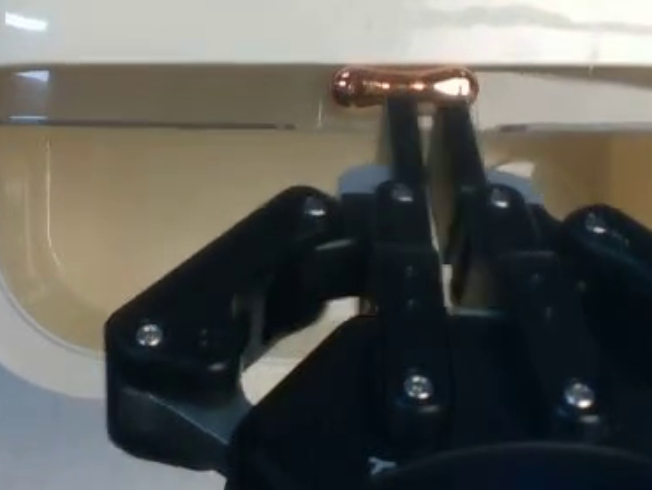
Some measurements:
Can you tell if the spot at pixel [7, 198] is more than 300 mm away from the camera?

Yes.

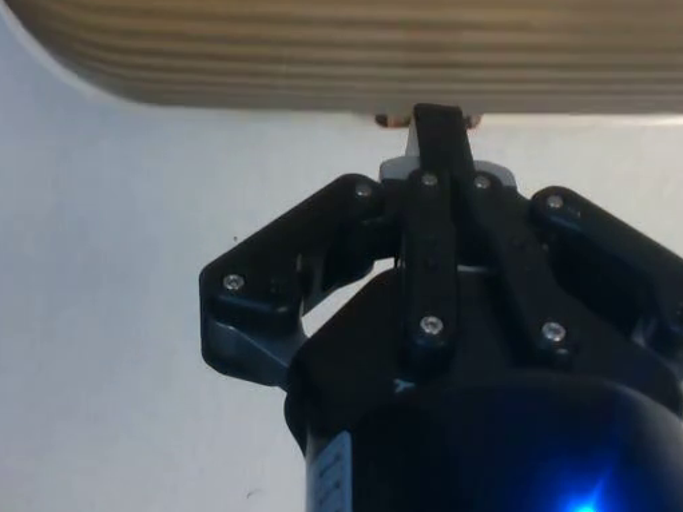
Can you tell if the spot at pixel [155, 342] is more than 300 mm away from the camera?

Yes.

